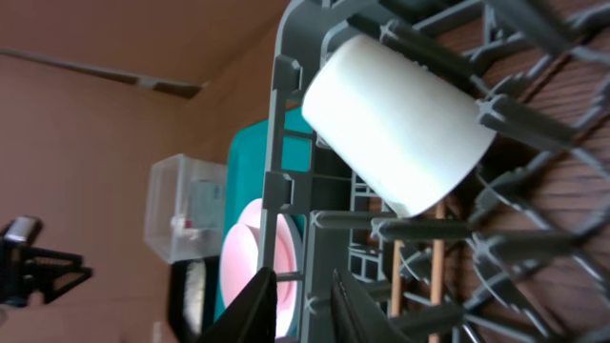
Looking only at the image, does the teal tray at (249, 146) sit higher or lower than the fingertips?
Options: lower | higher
higher
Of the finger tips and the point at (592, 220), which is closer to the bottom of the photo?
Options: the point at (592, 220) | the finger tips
the finger tips
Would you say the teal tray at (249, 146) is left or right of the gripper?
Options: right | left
left
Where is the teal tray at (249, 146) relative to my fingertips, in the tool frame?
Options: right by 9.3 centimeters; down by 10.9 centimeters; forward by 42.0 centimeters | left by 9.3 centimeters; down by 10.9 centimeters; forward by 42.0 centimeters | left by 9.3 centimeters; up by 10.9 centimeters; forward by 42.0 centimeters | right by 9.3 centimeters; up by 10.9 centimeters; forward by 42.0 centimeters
left by 9.3 centimeters; down by 10.9 centimeters; forward by 42.0 centimeters
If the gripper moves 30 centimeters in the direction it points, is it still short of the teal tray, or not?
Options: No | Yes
Yes
